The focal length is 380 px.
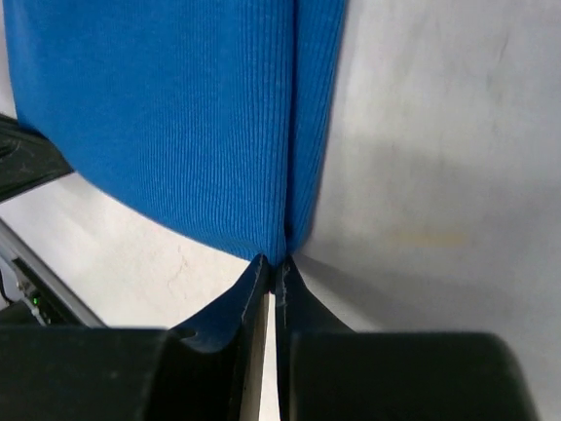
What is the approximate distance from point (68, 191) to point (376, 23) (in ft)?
0.897

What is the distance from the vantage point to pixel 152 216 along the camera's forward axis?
0.180 metres

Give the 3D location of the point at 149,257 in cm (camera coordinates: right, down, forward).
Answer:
(-8.3, 3.0, 24.4)

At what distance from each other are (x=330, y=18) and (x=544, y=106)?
0.191 ft

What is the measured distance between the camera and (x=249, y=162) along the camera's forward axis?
0.132m

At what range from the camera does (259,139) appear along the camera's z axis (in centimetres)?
12.7

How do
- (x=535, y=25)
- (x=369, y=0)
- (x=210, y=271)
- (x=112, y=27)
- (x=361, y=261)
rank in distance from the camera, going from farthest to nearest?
1. (x=210, y=271)
2. (x=112, y=27)
3. (x=361, y=261)
4. (x=369, y=0)
5. (x=535, y=25)

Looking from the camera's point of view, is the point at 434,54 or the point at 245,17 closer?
the point at 434,54

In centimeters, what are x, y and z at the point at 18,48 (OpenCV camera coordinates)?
(-14.2, -8.7, 21.0)

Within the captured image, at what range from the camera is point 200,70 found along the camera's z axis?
0.452 feet

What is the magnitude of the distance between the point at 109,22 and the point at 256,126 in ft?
0.291

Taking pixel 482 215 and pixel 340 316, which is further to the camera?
pixel 340 316

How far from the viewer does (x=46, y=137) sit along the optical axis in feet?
0.740

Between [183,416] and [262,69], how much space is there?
10.1 centimetres

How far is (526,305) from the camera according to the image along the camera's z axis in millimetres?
99

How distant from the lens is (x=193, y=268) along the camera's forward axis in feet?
0.695

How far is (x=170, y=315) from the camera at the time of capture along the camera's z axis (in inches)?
10.04

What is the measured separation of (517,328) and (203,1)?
0.455 feet

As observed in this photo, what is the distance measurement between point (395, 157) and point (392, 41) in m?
0.031

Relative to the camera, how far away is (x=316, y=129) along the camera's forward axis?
12.1cm

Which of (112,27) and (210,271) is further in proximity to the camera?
(210,271)

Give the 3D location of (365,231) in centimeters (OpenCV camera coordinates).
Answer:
(2.8, 0.7, 12.6)

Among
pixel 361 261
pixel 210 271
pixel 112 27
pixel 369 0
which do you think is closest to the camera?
pixel 369 0
